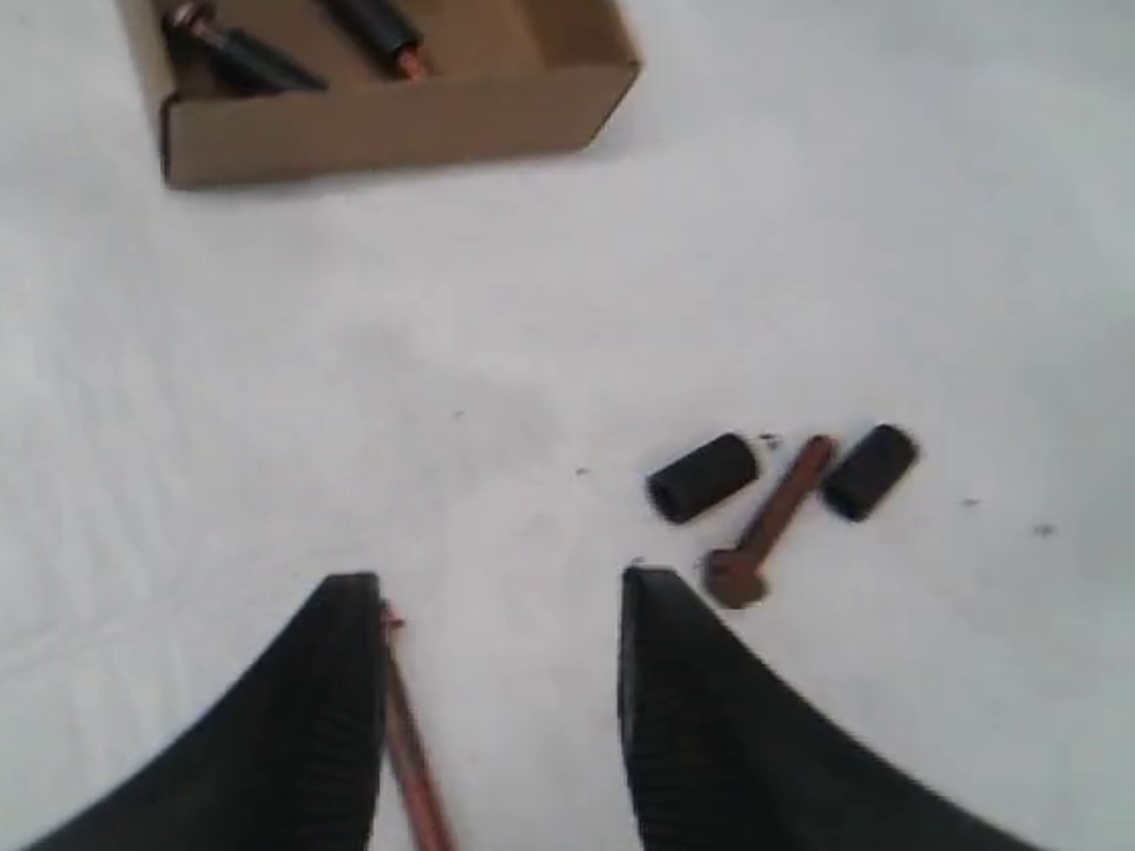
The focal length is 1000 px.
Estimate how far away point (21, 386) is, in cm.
28.1
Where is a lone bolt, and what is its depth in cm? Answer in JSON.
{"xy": [417, 772], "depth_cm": 27.0}
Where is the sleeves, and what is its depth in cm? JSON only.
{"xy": [701, 478], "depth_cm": 31.8}
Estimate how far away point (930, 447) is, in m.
0.364
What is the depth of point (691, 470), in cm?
31.8
